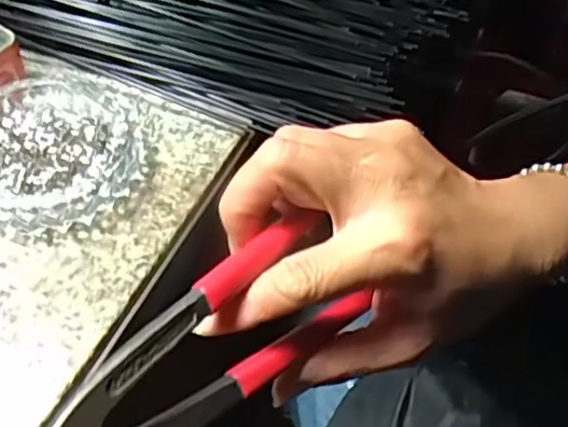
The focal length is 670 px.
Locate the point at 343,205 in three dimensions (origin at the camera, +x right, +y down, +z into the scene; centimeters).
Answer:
(2.1, -0.3, 23.7)

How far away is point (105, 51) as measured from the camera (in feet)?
1.698

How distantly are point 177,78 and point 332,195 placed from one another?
312mm

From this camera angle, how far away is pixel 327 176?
23.4 cm

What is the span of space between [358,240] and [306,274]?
0.85 inches

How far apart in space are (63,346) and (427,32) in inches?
16.38

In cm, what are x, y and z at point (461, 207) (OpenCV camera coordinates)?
(6.8, -0.2, 25.6)

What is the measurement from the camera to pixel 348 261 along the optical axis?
0.744 ft

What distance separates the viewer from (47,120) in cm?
47.6

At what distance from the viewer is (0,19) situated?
50.6 centimetres

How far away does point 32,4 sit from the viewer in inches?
20.16

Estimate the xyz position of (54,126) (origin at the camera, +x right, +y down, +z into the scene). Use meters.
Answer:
(-0.163, -0.061, 0.474)

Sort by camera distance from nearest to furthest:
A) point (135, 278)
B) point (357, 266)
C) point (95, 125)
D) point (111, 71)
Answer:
point (357, 266) → point (135, 278) → point (95, 125) → point (111, 71)

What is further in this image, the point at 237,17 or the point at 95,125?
the point at 237,17

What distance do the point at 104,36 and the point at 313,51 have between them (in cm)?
16.2

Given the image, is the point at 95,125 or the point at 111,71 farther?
the point at 111,71

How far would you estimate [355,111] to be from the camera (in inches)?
20.15

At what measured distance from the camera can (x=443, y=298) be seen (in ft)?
0.788

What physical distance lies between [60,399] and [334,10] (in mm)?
369

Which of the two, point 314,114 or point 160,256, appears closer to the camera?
point 160,256

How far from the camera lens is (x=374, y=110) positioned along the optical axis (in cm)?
51.7

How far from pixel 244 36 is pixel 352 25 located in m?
0.089

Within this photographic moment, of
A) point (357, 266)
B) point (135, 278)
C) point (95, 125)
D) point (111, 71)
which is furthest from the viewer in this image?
point (111, 71)
